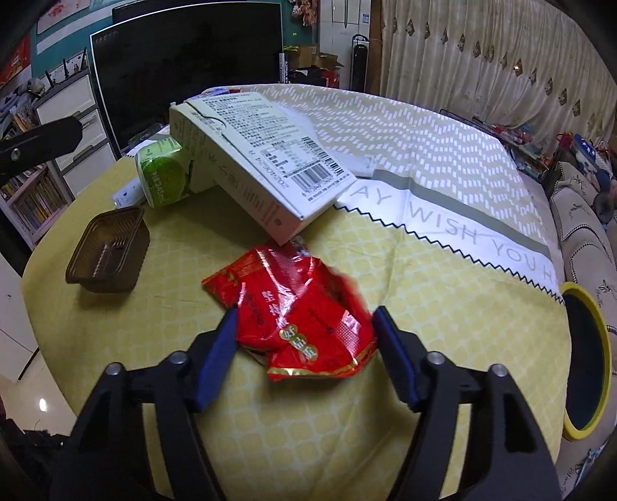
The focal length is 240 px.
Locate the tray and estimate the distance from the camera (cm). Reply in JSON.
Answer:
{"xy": [110, 251], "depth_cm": 15.3}

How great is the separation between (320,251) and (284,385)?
0.282ft

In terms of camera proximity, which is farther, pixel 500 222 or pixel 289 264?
pixel 500 222

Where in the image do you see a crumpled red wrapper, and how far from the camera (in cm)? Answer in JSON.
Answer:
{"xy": [297, 308], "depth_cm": 10.9}

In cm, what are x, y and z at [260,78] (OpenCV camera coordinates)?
(-36.3, -139.2, 149.6)

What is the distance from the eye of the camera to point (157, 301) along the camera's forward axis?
0.129 metres

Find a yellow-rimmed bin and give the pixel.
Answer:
(586, 366)

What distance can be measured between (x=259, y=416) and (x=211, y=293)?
0.252 ft

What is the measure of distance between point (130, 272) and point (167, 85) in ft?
5.188

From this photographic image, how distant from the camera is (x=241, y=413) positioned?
0.092 m

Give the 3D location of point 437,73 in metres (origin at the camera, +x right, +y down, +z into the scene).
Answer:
(1.408, -1.932, 1.693)

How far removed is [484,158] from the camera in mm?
254

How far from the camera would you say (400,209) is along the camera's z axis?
0.596 feet

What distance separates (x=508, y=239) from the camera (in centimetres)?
16.2

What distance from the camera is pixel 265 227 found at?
13.8cm

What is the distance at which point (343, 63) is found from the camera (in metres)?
1.774

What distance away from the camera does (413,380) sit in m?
0.065

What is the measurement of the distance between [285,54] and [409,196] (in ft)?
6.586

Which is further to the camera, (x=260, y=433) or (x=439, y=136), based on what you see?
(x=439, y=136)

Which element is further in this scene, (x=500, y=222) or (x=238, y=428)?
(x=500, y=222)
